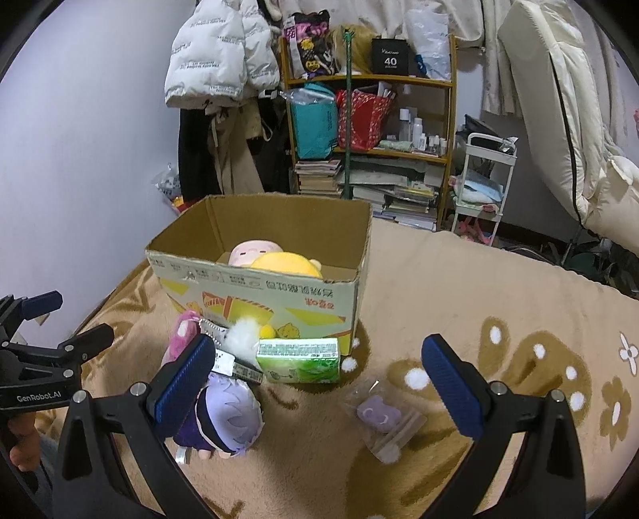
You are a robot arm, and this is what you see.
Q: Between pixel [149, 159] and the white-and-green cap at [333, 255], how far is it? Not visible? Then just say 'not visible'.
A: not visible
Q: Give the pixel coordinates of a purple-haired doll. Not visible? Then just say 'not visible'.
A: [228, 415]
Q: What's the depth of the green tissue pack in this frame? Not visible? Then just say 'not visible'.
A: 204 mm
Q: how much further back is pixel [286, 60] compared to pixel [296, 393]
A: 521 mm
